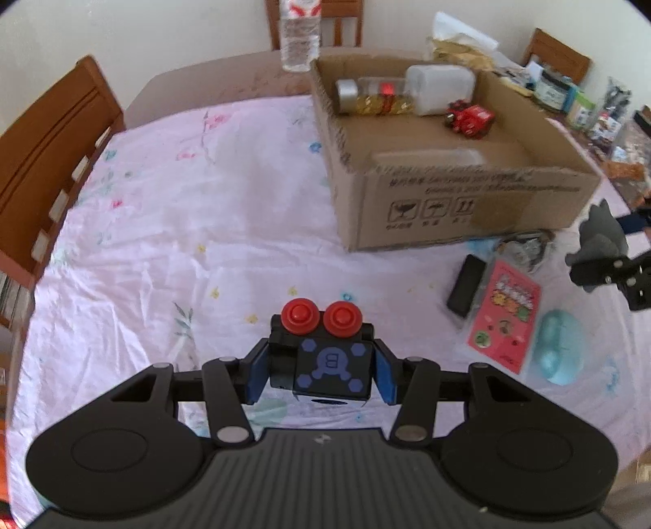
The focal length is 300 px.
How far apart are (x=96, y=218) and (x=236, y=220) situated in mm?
165

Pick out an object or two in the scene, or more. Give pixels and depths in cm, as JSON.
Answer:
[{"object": "black toy", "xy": [323, 357], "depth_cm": 13.2}, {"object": "box", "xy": [467, 202], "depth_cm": 19.1}, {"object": "tablecloth", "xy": [183, 224], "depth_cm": 23.7}]

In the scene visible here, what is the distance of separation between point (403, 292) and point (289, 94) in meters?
0.339

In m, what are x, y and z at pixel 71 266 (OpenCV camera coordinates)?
(-0.236, -0.006, 0.214)

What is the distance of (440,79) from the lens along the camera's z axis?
11.11 inches

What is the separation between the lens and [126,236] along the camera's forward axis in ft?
0.764

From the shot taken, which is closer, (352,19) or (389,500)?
(389,500)

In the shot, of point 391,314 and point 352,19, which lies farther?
point 352,19

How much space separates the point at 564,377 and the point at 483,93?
37.8 centimetres

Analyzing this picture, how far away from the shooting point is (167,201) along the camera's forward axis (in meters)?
0.254

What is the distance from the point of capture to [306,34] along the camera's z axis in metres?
0.380

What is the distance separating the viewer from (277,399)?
0.551 feet

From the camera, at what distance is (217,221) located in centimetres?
23.8

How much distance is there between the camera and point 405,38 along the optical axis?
39.51 inches

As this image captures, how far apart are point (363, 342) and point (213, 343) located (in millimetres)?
102

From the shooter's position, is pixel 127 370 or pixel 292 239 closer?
pixel 127 370

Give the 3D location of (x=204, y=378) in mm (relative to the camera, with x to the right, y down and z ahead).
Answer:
(-37, 33, 86)

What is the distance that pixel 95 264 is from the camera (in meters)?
0.215
